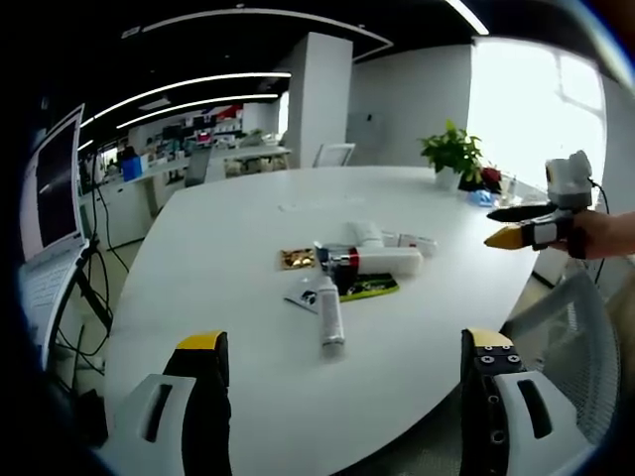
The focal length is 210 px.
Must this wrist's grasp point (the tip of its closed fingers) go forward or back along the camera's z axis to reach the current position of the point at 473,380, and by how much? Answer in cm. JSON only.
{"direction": "back", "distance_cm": 6.5}

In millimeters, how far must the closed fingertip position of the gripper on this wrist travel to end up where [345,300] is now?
184

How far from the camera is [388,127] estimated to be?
105.32 inches

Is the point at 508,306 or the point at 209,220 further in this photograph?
the point at 209,220

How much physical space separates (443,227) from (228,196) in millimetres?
743

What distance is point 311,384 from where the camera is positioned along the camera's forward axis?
18.8 centimetres

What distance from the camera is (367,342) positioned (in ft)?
0.793

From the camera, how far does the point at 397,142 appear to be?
2.645 metres

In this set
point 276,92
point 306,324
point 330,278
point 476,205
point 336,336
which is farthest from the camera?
point 276,92

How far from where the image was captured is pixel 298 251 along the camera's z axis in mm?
410

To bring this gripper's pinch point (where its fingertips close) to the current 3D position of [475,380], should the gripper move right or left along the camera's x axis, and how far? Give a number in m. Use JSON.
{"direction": "right", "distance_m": 0.058}

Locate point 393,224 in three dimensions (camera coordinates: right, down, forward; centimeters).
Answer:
(14.8, -5.0, 54.9)

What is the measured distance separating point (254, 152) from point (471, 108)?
2.684m

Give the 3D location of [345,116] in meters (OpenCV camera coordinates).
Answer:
(0.108, -1.818, 2.623)

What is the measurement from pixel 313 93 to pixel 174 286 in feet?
9.159

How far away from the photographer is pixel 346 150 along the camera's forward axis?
4.760 ft

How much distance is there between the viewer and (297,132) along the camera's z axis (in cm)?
253.2

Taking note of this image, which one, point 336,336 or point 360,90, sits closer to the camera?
point 336,336

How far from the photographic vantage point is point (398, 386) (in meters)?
0.187

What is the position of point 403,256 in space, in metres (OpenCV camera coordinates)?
(0.112, 0.022, 0.351)

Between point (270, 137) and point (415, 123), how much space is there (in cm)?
346.6

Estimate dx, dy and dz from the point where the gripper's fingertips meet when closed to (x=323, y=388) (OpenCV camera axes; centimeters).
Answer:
(-1.3, 10.4, 6.1)

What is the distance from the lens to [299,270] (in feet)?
1.187

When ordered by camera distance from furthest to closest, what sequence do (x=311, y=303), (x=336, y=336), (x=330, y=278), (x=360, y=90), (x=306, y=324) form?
(x=360, y=90) → (x=330, y=278) → (x=311, y=303) → (x=306, y=324) → (x=336, y=336)

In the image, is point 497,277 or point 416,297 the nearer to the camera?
point 416,297

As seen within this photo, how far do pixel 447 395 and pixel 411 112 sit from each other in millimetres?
3010

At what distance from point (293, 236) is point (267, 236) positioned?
0.061 m
